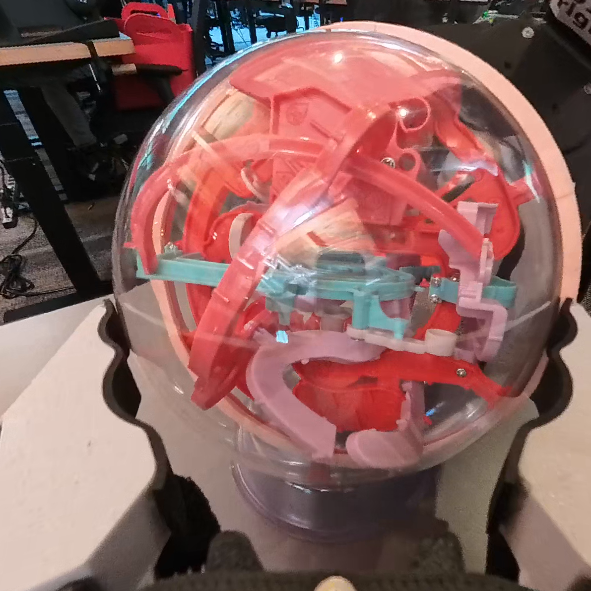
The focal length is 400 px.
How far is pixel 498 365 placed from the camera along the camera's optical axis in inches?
4.32

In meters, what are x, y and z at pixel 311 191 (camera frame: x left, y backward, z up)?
(-0.005, -0.109, 0.027)

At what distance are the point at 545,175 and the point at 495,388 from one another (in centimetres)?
6.2

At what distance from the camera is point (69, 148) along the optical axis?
232.2 cm

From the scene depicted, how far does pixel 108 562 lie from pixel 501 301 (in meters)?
0.10

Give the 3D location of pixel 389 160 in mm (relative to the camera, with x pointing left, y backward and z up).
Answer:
(-27, -111, 37)

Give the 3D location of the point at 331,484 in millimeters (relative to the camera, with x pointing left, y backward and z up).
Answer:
(-12, -124, -61)

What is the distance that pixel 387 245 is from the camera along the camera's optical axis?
109 millimetres

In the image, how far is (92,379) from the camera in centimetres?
9.4

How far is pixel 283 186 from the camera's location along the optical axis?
0.374 feet

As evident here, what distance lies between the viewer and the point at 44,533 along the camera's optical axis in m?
0.06

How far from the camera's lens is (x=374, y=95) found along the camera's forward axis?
0.367ft

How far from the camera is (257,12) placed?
5.38 metres

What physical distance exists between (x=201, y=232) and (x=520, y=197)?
3.58 inches

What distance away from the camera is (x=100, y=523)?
0.206 ft
